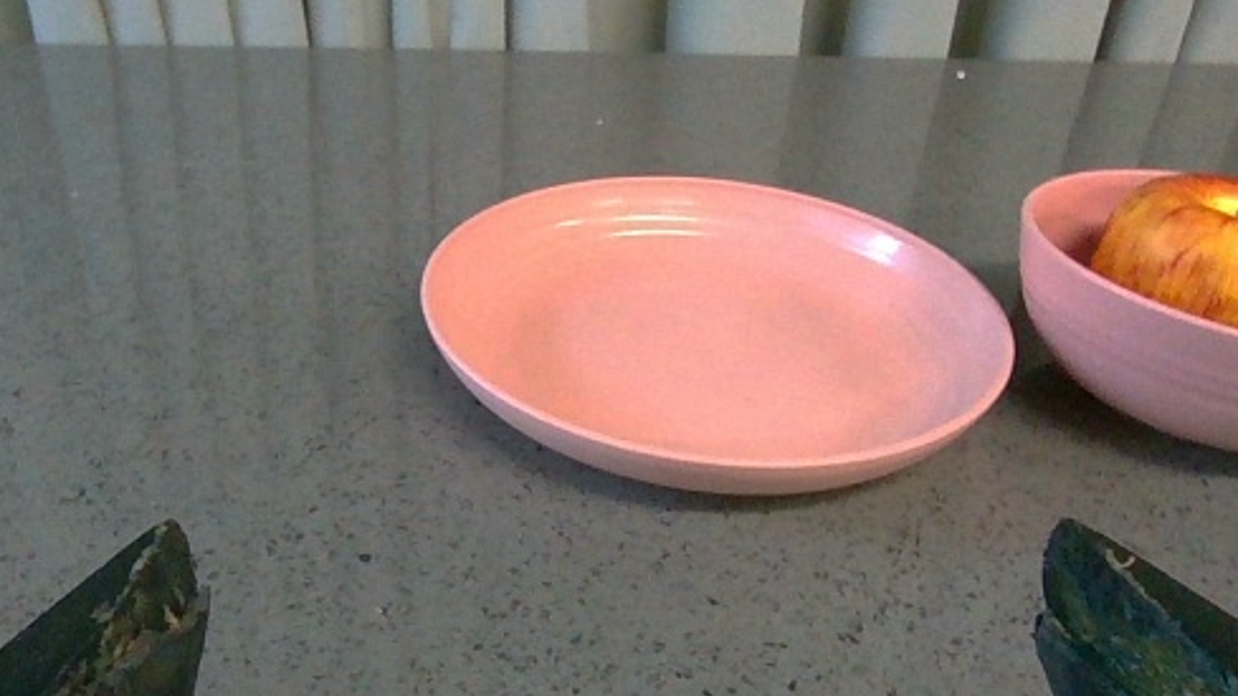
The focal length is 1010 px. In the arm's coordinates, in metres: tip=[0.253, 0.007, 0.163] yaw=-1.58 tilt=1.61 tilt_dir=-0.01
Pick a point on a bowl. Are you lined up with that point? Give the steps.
Bowl: at (1206, 383)
Where the gripper would land if lowered straight down: below the picture
Gap right in the picture: about 0.187 m
Gap up in the picture: about 0.159 m
Picture right, in the arm's axes = (cos(yaw), sin(yaw)) = (cos(-1.58), sin(-1.58)) = (-0.009, -1.000)
Picture up, in the arm's axes = (-sin(yaw), cos(yaw)) = (1.000, -0.009)
Move = gap right * picture right + gap up * picture up = 0.187 * (-0.009, -1.000) + 0.159 * (1.000, -0.009) = (0.157, -0.188) m
Goal = tip + move = (0.253, 0.007) + (0.157, -0.188) = (0.410, -0.181) m
Length of the move = sqrt(0.157^2 + (-0.188)^2) = 0.245 m
Lined up (within 0.02 m)? 0.245 >= 0.02, so no
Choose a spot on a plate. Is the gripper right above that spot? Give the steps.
Plate: at (717, 335)
Where the gripper would land if lowered straight down: below the picture
Gap right in the picture: about 0.069 m
Gap up in the picture: about 0.238 m
Picture right, in the arm's axes = (cos(yaw), sin(yaw)) = (cos(-1.58), sin(-1.58)) = (-0.009, -1.000)
Picture up, in the arm's axes = (-sin(yaw), cos(yaw)) = (1.000, -0.009)
Move = gap right * picture right + gap up * picture up = 0.069 * (-0.009, -1.000) + 0.238 * (1.000, -0.009) = (0.237, -0.071) m
Goal = tip + move = (0.253, 0.007) + (0.237, -0.071) = (0.490, -0.064) m
Length of the move = sqrt(0.237^2 + (-0.071)^2) = 0.247 m
Lined up (within 0.02 m)? 0.247 >= 0.02, so no
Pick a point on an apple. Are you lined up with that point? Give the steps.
Apple: at (1224, 246)
Where the gripper would land if lowered straight down: below the picture
Gap right in the picture: about 0.212 m
Gap up in the picture: about 0.204 m
Picture right, in the arm's axes = (cos(yaw), sin(yaw)) = (cos(-1.58), sin(-1.58)) = (-0.009, -1.000)
Picture up, in the arm's axes = (-sin(yaw), cos(yaw)) = (1.000, -0.009)
Move = gap right * picture right + gap up * picture up = 0.212 * (-0.009, -1.000) + 0.204 * (1.000, -0.009) = (0.202, -0.214) m
Goal = tip + move = (0.253, 0.007) + (0.202, -0.214) = (0.455, -0.207) m
Length of the move = sqrt(0.202^2 + (-0.214)^2) = 0.294 m
Lined up (within 0.02 m)? 0.294 >= 0.02, so no
